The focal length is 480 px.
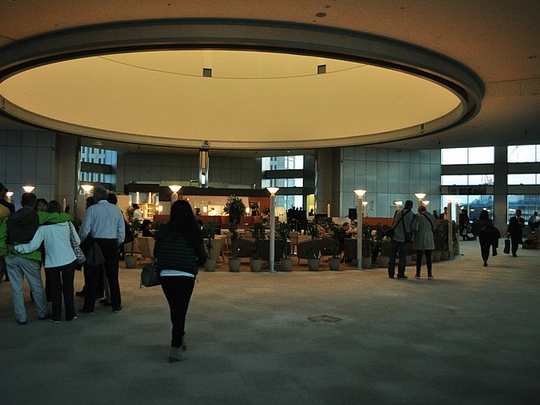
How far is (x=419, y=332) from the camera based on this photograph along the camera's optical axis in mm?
5459

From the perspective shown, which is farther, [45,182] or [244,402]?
[45,182]

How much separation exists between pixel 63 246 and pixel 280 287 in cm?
404

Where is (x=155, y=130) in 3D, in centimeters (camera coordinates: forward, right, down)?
(2290, -544, -343)

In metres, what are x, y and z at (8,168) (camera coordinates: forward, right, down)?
(21.76, -11.80, -1.55)

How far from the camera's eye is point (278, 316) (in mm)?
6217

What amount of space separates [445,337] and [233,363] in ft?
8.07

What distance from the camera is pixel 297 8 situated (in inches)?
333

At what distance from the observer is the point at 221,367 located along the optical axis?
4.12 m

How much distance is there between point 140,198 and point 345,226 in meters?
13.1

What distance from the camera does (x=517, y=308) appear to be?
6.94 metres

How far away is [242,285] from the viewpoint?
29.0 feet

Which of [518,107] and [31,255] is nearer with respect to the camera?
[31,255]

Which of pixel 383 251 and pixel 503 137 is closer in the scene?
pixel 383 251

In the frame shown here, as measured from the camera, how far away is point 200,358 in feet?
14.3

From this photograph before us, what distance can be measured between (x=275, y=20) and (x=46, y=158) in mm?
16555

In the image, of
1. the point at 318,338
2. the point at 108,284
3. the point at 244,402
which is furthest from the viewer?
the point at 108,284

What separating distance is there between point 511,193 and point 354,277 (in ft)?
76.3

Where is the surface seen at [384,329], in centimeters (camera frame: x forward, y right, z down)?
(559, 131, 146)

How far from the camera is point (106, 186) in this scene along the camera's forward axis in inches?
1306

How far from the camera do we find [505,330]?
5.62 m

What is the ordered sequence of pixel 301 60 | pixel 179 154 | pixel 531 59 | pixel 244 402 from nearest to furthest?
pixel 244 402 < pixel 531 59 < pixel 301 60 < pixel 179 154

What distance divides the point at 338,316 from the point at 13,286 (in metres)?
3.94
